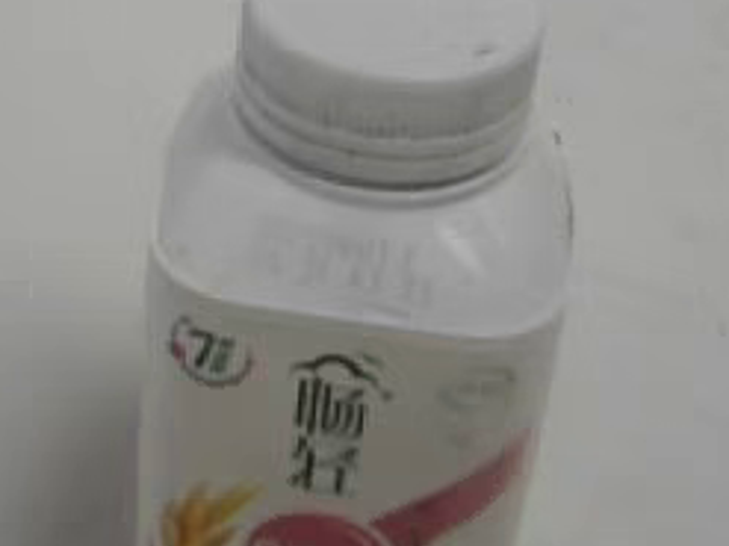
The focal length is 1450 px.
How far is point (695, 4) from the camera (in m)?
0.420
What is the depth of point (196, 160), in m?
0.189
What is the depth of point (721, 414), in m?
0.293
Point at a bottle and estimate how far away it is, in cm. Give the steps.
Pixel: (364, 213)
Opposite edges: (148, 302), (550, 372)
Size in pixels = √((550 − 148)² + (372 − 302)²) = 408 px
Actual size ≈ 5.2 cm
Distance = focal length × actual size / size in pixels = 1450 × 5.2 / 408 = 18.5 cm
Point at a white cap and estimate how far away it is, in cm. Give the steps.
Pixel: (385, 45)
Opposite edges: (239, 39), (535, 76)
Size in pixels = √((535 − 239)² + (76 − 39)²) = 298 px
Actual size ≈ 3.7 cm
Distance = focal length × actual size / size in pixels = 1450 × 3.7 / 298 = 18.0 cm
